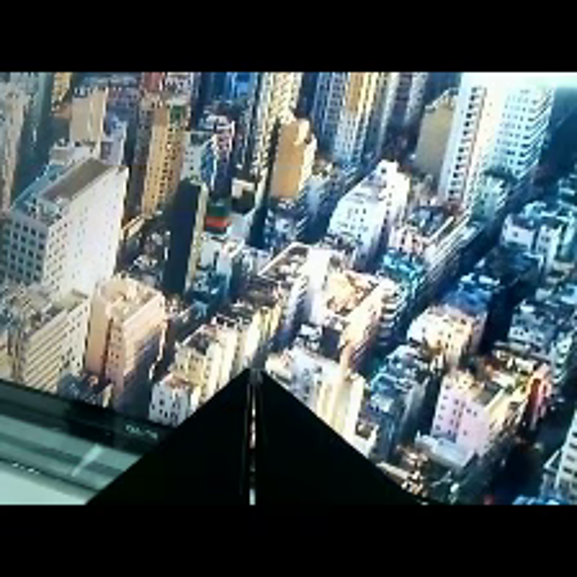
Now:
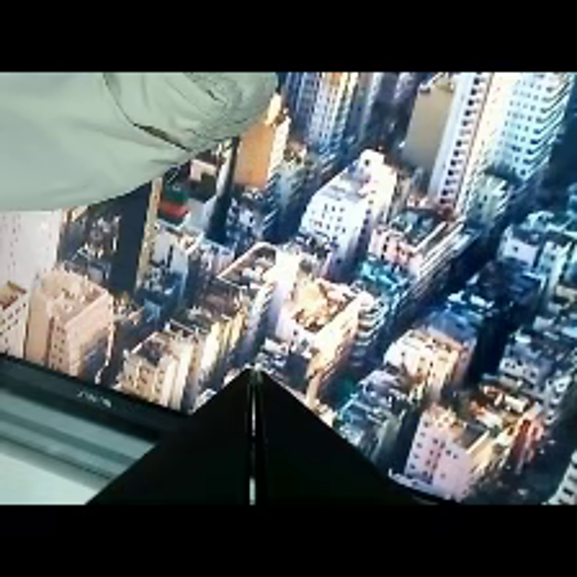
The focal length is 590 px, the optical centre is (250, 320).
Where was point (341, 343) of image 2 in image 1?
[368, 325]
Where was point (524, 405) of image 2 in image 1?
[533, 366]
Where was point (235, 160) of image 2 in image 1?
[270, 178]
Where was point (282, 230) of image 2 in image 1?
[312, 233]
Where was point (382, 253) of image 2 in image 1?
[400, 246]
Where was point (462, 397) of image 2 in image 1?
[478, 363]
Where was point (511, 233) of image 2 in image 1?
[510, 221]
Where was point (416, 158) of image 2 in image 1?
[425, 166]
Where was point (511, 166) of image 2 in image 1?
[507, 167]
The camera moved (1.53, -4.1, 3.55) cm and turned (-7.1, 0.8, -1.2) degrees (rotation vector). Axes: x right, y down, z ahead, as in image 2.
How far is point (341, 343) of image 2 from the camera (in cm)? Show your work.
Match in image 1: (368, 325)
Lens distortion: small
Without the rotation = (368, 325) rotated by (7.1, -0.8, 1.2) degrees = (361, 254)
Parallax in y = 254 - 343 = -89 px
Pixels from centre = 254 - 320 = -66 px
Depth = (focal length · move down - pixels from centre · move ahead) / parallax = (590 · (-4.1) - (-66) · 3.55) / (-89) = (-2419 - (-234.3)) / (-89) = -2184.7 / (-89) = 24.5 cm
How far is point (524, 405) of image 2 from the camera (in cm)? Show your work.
Match in image 1: (533, 366)
Lens distortion: small
Without the rotation = (533, 366) rotated by (7.1, -0.8, 1.2) degrees = (522, 298)
Parallax in y = 298 - 405 = -107 px
Pixels from centre = 298 - 320 = -22 px
Depth = (focal length · move down - pixels from centre · move ahead) / parallax = (590 · (-4.1) - (-22) · 3.55) / (-107) = (-2419 - (-78.1)) / (-107) = -2340.9 / (-107) = 21.9 cm
